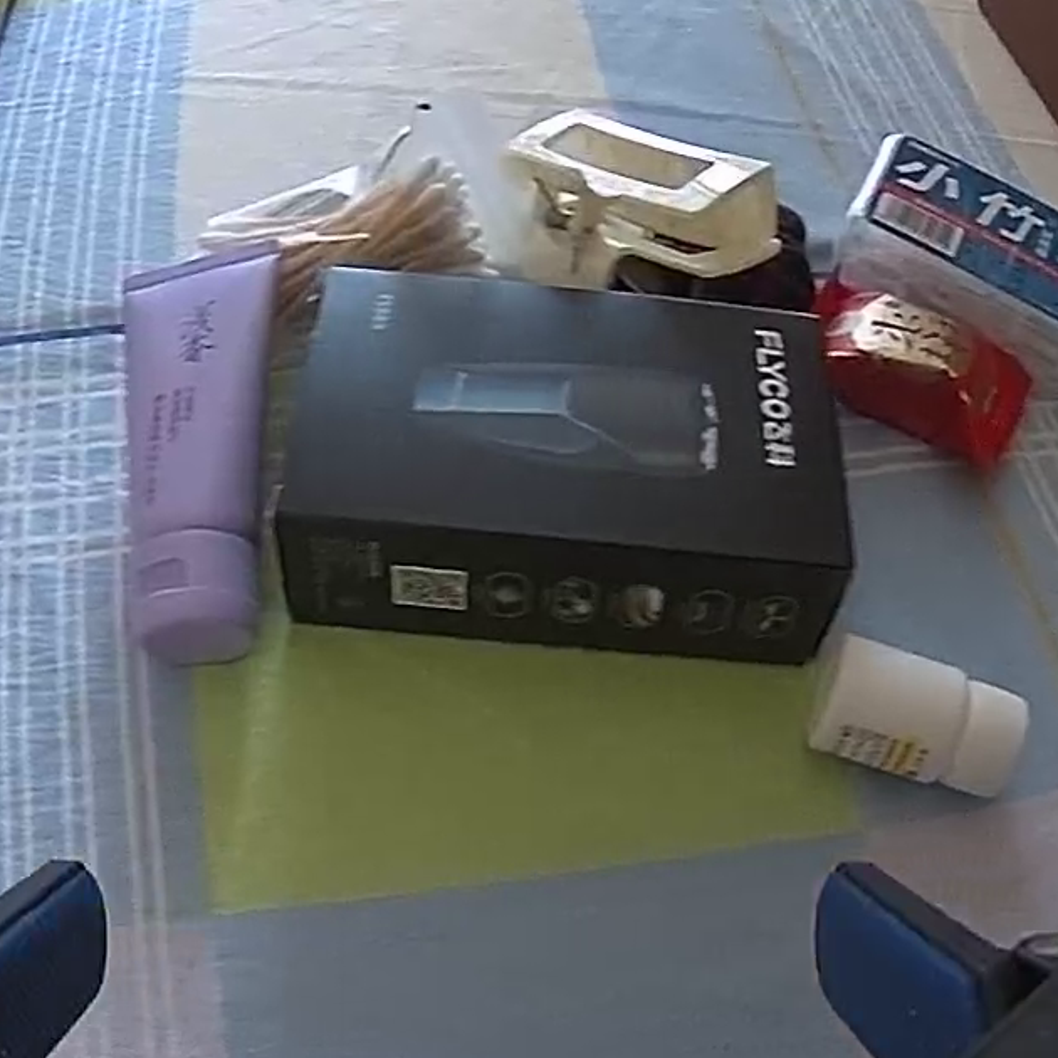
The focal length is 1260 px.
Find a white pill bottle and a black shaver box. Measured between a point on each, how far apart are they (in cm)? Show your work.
White pill bottle: at (914, 717), depth ≈ 26.5 cm
Black shaver box: at (573, 464), depth ≈ 27.3 cm
Gap across the image ≈ 9.5 cm
Depth gap = 27.3 − 26.5 = 0.8 cm
Straight-line distance = √(gap across the image² + depth gap²) = √(9.5² + 0.8²) = 9.5 cm
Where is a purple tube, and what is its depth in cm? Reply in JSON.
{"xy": [195, 445], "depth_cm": 28.7}
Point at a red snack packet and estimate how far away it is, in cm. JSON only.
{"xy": [922, 355], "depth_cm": 32.1}
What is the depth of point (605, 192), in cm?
32.1
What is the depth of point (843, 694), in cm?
26.8
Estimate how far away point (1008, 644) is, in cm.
30.5
